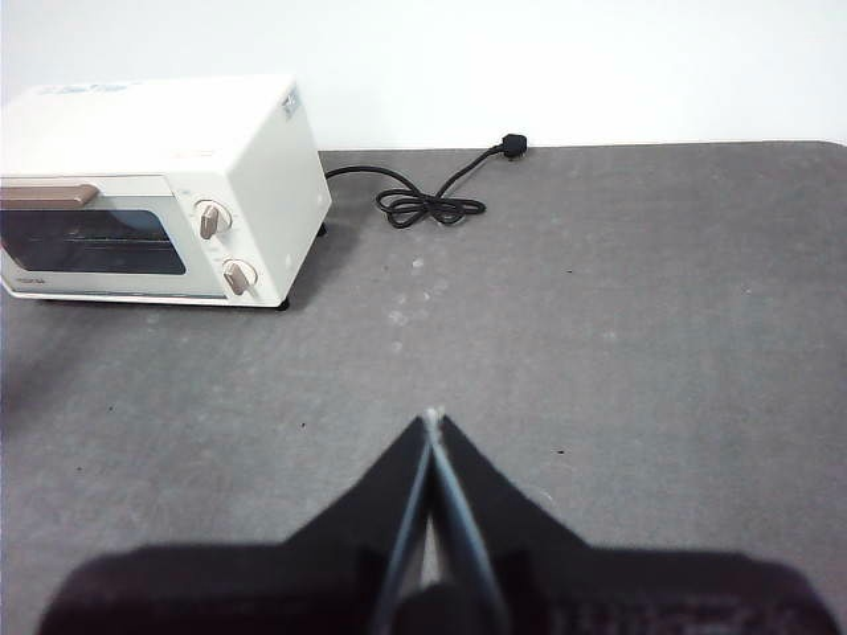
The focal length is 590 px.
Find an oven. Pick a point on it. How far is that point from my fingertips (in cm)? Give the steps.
Where the fingertips would meet: pixel (433, 430), depth ≈ 13.4 cm
Oven: pixel (160, 147), depth ≈ 58.5 cm
Forward = object depth - fingertip depth = 58.5 - 13.4 = 45.1 cm
Right of the fingertips ≈ -26.6 cm
Down from the fingertips ≈ -19.0 cm
Total distance = √(forward² + right² + down²) = √(45.1² + (-26.6)² + (-19.0)²) = 55.7 cm
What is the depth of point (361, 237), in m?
0.78
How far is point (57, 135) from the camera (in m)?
0.63
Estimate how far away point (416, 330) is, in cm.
65.6
